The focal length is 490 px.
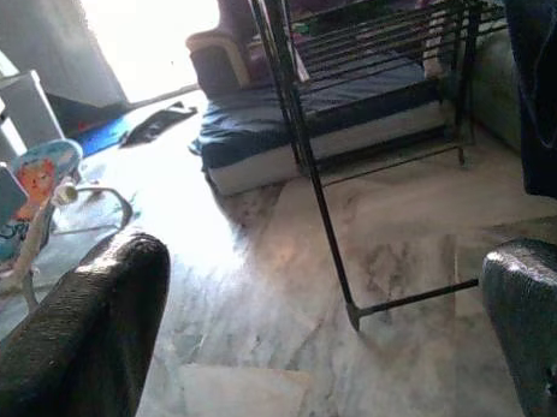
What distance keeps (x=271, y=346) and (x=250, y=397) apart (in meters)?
0.142

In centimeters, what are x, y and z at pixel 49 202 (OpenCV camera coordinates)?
(-71.4, -1.8, 154.2)

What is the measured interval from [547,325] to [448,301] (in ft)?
3.694

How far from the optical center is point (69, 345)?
0.061 metres

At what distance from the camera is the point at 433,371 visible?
3.205 ft

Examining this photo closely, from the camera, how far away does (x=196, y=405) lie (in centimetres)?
106.5

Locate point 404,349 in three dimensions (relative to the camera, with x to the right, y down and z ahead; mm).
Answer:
(275, 308, 1045)

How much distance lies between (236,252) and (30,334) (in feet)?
4.799

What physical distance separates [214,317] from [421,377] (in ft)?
1.860

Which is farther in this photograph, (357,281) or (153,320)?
(357,281)

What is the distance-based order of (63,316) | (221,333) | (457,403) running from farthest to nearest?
(221,333) > (457,403) > (63,316)

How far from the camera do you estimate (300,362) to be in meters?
1.089

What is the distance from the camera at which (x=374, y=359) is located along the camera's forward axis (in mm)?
1041

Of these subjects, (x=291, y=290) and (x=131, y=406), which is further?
(x=291, y=290)

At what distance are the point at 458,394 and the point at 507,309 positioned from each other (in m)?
0.952

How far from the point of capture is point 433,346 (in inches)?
40.45

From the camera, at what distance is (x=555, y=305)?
71mm

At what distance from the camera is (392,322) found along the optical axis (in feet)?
3.660

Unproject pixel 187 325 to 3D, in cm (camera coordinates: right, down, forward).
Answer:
(-24.5, 31.2, 129.5)

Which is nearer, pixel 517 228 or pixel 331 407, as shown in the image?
pixel 331 407

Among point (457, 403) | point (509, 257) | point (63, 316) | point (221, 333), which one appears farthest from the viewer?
point (221, 333)

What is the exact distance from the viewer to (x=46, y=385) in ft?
0.186

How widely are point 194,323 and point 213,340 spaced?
9.7 centimetres
